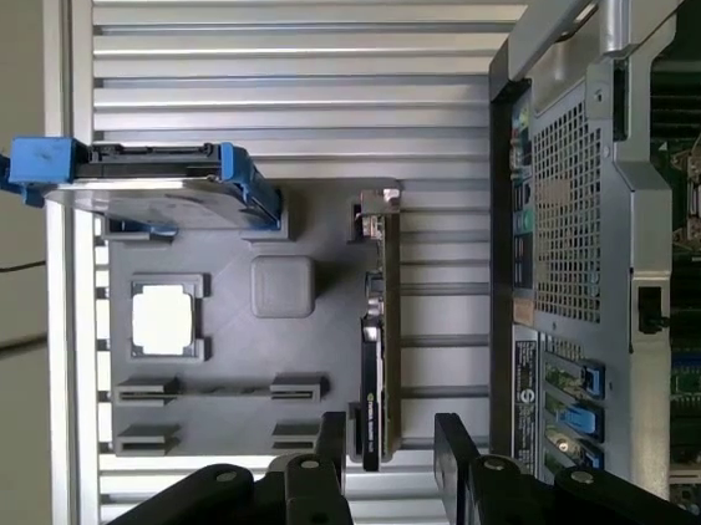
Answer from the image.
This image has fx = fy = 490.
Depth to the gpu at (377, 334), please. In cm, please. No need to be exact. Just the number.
29
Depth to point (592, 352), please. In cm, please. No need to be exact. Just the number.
23
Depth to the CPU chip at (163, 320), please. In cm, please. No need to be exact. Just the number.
35
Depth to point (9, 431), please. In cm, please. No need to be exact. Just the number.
120
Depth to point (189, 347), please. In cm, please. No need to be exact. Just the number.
35
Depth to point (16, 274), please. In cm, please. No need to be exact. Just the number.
119
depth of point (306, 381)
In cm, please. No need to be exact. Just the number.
35
